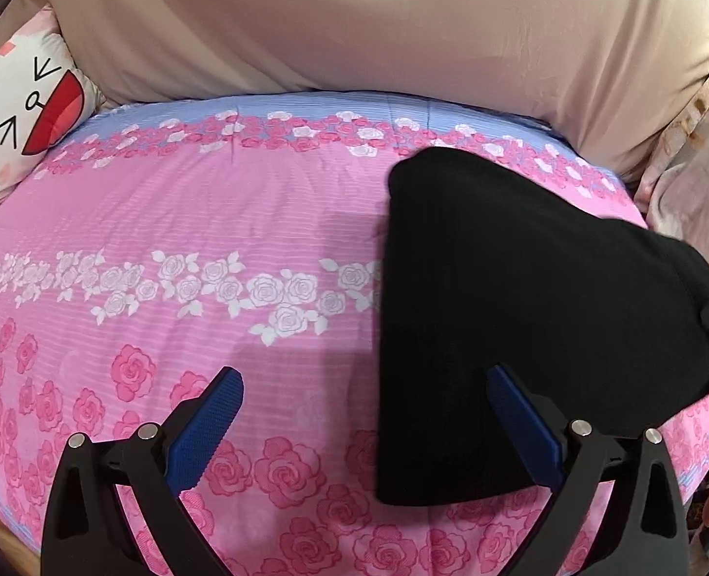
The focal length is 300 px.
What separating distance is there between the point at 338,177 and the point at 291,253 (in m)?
0.119

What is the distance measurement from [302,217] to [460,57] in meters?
0.354

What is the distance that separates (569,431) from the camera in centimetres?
6.3

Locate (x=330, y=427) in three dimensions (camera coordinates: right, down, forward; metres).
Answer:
(-0.014, 0.079, 0.157)

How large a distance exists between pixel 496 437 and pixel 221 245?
23.3 cm

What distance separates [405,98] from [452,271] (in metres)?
0.428

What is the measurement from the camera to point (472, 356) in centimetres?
13.9

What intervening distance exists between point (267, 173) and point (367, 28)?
256 millimetres

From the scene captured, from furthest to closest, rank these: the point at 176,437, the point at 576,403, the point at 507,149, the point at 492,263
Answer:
the point at 507,149
the point at 492,263
the point at 576,403
the point at 176,437

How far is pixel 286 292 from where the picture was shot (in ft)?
0.681

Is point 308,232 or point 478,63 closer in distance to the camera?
point 308,232

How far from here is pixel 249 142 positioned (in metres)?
0.334

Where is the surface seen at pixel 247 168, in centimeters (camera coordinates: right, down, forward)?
(-11.9, -13.1, 29.7)

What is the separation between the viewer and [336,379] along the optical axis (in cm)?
17.5

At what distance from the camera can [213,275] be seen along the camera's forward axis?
20.9 cm

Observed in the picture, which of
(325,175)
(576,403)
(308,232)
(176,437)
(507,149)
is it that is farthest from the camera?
(507,149)

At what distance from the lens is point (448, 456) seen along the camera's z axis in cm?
11.8

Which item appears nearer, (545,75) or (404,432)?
(404,432)

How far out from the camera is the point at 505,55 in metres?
0.310

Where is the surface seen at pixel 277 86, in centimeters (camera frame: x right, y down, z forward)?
(-13.6, -34.7, 42.1)

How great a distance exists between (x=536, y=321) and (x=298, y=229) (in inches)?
7.64

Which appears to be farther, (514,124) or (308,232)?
(514,124)

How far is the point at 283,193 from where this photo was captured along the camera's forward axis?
27.5 centimetres
